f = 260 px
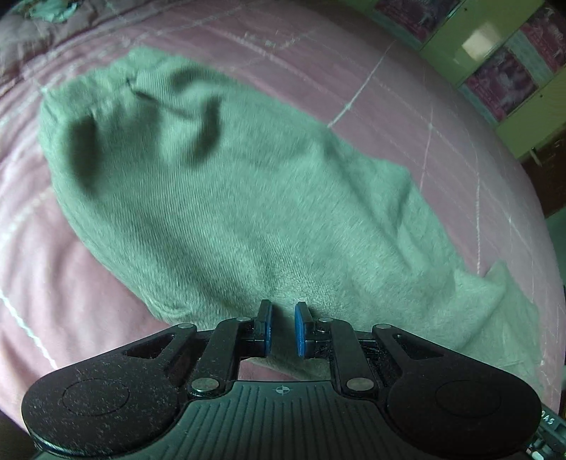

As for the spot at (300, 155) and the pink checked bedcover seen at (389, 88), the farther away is the pink checked bedcover seen at (389, 88).
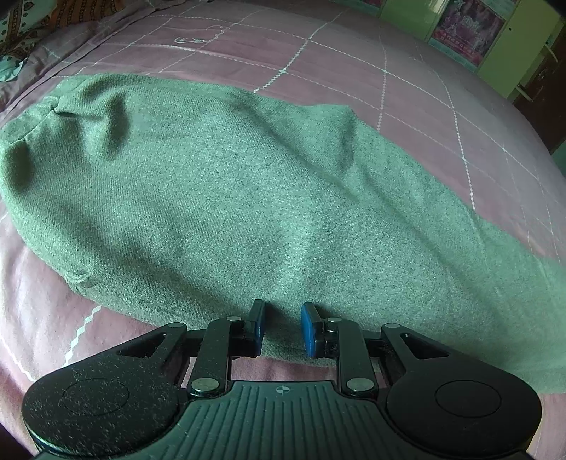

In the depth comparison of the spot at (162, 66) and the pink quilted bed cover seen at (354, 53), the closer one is the spot at (162, 66).
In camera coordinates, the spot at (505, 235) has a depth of 9in.
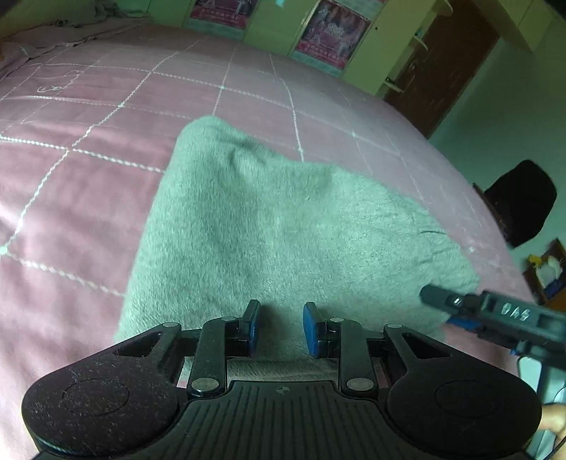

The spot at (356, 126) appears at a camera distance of 24in.
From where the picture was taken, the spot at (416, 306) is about 8in away.
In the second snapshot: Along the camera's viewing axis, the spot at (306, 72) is 13in out.
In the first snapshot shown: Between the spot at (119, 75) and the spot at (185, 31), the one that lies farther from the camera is the spot at (185, 31).
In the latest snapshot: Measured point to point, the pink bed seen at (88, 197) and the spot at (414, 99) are 113in apart.
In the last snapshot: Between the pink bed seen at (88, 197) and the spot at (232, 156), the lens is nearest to the pink bed seen at (88, 197).
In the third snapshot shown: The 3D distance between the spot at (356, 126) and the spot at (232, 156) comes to 19in.
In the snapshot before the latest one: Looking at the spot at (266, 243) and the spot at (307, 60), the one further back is the spot at (307, 60).
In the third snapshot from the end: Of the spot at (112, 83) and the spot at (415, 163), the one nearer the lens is the spot at (112, 83).
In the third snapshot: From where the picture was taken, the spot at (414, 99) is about 85in away.
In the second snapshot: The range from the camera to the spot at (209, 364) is 3in.
